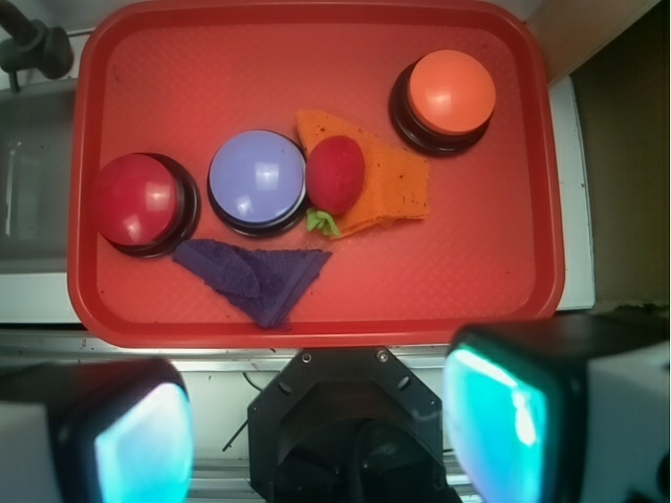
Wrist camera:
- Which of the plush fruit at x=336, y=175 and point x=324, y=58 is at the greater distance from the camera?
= point x=324, y=58
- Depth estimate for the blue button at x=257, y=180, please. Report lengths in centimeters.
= 25.7
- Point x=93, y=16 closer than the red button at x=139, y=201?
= No.
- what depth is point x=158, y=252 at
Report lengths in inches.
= 10.8
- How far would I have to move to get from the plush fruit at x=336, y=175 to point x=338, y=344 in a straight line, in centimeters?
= 13.2
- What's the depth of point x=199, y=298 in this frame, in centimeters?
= 28.6
